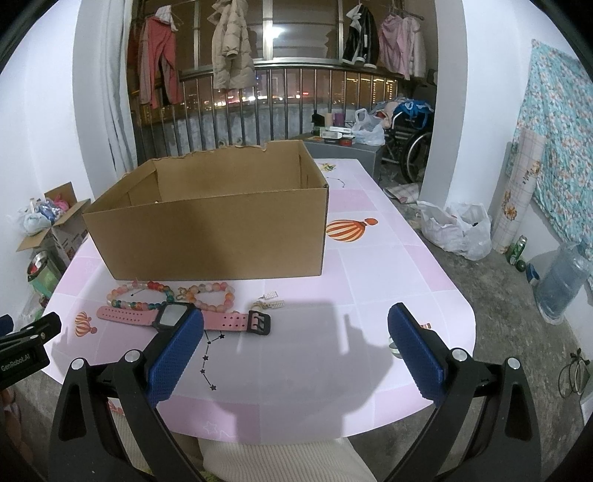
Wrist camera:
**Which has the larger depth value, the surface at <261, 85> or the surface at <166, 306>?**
Between the surface at <261, 85> and the surface at <166, 306>, the object deeper in the scene is the surface at <261, 85>.

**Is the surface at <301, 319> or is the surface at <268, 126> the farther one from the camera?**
When the surface at <301, 319> and the surface at <268, 126> are compared by camera distance, the farther is the surface at <268, 126>.

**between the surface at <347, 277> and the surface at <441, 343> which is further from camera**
Of the surface at <347, 277> and the surface at <441, 343>, the one sitting further away is the surface at <347, 277>.

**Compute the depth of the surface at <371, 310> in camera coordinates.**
From the lens, the surface at <371, 310> is about 22.8 cm away.

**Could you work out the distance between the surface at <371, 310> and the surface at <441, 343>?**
Measured in 3D, the distance from the surface at <371, 310> to the surface at <441, 343> is 16.3 cm.

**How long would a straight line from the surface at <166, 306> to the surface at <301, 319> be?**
A string stretched from the surface at <166, 306> to the surface at <301, 319> would measure 14.7 cm.

